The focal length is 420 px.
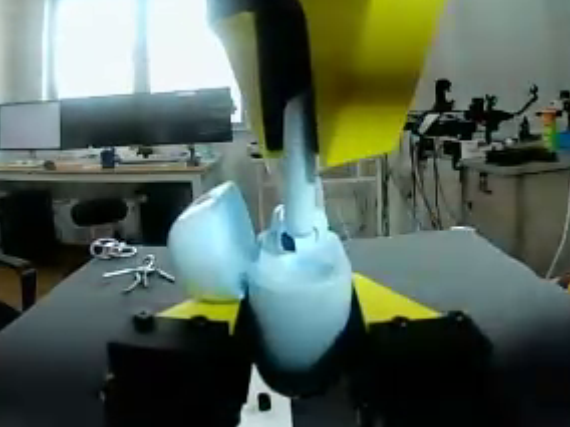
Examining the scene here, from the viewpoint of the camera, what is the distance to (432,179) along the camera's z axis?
2.216m

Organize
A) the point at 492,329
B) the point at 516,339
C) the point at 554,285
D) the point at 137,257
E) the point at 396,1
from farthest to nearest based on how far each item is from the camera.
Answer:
1. the point at 137,257
2. the point at 554,285
3. the point at 492,329
4. the point at 516,339
5. the point at 396,1

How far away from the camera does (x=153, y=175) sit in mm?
2113

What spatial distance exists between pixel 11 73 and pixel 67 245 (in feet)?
4.513

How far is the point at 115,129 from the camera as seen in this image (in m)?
2.454

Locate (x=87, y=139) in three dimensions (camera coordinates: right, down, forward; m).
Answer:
(-1.263, -0.422, 2.459)

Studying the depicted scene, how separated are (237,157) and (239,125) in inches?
8.54

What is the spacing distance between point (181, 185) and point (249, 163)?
58.8 cm

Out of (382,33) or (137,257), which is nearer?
(382,33)

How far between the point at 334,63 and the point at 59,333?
486mm

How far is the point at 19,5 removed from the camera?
8.407ft

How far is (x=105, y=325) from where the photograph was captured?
1.531 ft

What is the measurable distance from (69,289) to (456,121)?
5.406ft

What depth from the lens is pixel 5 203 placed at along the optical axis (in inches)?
94.83

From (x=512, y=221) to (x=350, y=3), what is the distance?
5.267 feet

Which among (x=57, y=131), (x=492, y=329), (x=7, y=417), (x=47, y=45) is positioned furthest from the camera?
(x=47, y=45)

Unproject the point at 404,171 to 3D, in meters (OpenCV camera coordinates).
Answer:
(0.718, -0.240, 2.472)

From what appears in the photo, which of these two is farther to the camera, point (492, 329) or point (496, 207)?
point (496, 207)

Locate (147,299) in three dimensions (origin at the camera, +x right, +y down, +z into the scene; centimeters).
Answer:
(-18.4, 12.3, 54.6)

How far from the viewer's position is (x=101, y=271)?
0.642 metres

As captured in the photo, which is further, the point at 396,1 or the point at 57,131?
the point at 57,131

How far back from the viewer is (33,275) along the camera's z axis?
1.102m

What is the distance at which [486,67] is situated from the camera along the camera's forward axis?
8.540ft
